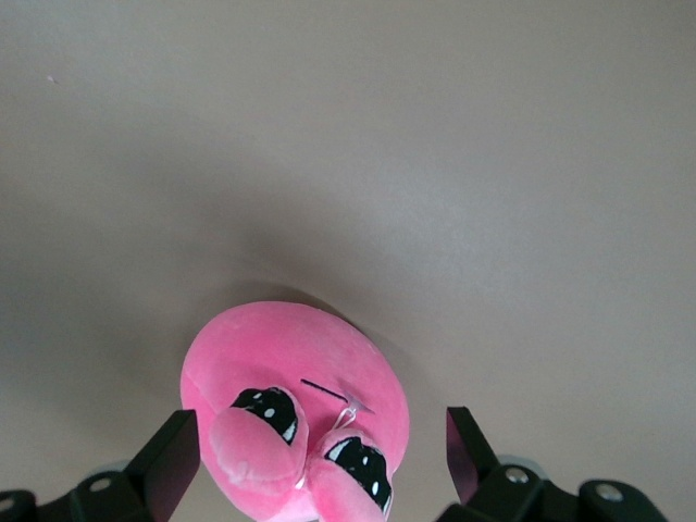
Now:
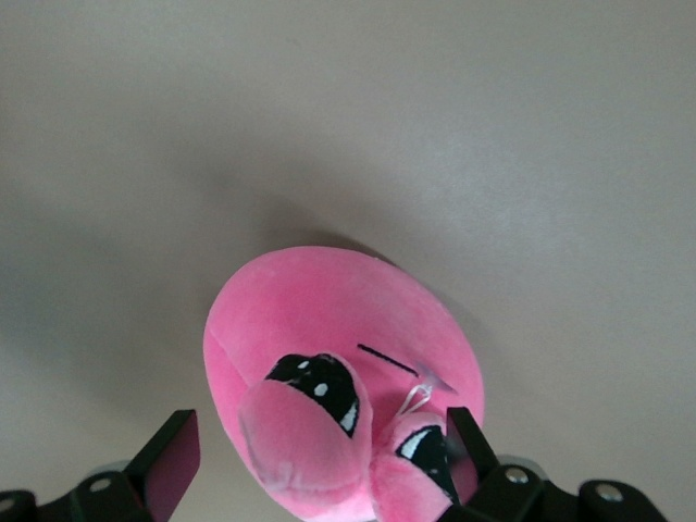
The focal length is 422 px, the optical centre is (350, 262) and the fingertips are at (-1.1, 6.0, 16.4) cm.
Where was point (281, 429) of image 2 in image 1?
[240, 440]
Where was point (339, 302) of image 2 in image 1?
[287, 347]
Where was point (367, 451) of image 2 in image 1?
[301, 455]
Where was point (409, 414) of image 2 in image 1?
[338, 430]
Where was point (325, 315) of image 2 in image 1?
[276, 358]
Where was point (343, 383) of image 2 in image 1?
[286, 408]
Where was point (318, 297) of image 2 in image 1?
[270, 344]
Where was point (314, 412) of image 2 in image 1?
[264, 428]
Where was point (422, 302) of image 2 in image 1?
[354, 344]
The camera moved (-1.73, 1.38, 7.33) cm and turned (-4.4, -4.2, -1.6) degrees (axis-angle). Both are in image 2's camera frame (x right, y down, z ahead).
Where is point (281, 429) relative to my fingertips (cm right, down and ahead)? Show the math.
Same point in image 1: (240, 440)
Lens distortion: small
With the camera's turn undone = (240, 440) rotated by (4.4, 4.2, 1.6) degrees = (271, 398)
Disparity in y = 398 - 429 = -31 px
Pixels from centre = 398 - 262 = 136 px
Depth = (focal length * move down - pixels from centre * move ahead) / disparity = (422 * 1.38 - 136 * 7.33) / (-31) = (582.36 - 996.88) / (-31) = -414.52 / (-31) = 13.4 cm
Right of the camera = (x - centre x) * depth / focal length = (281 - 350) * 13.4 / 422 = -2.2 cm
Down from the camera = (y - centre y) * depth / focal length = (429 - 262) * 13.4 / 422 = 5.3 cm
From the fingertips = (right, down, depth) - fingertips = (-2.2, 5.3, 13.4) - (-1.1, 6.0, 16.4) = (-1.1, -0.7, -3.0) cm
Would the fingertips close on that exact spot? maybe
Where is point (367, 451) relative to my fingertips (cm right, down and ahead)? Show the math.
Same point in image 1: (301, 455)
Lens distortion: small
With the camera's turn undone = (301, 455) rotated by (4.4, 4.2, 1.6) degrees = (328, 415)
Disparity in x = 328 - 367 = -39 px
Pixels from centre = 328 - 350 = -22 px
Depth = (focal length * move right - pixels from centre * move ahead) / disparity = (422 * (-1.73) - (-22) * 7.33) / (-39) = (-730.06 - (-161.26)) / (-39) = -568.8 / (-39) = 14.6 cm
Right of the camera = (x - centre x) * depth / focal length = (367 - 350) * 14.6 / 422 = 0.6 cm
Down from the camera = (y - centre y) * depth / focal length = (451 - 262) * 14.6 / 422 = 6.5 cm
From the fingertips = (right, down, depth) - fingertips = (0.6, 6.5, 14.6) - (-1.1, 6.0, 16.4) = (1.7, 0.5, -1.8) cm
Would the fingertips close on that exact spot? yes
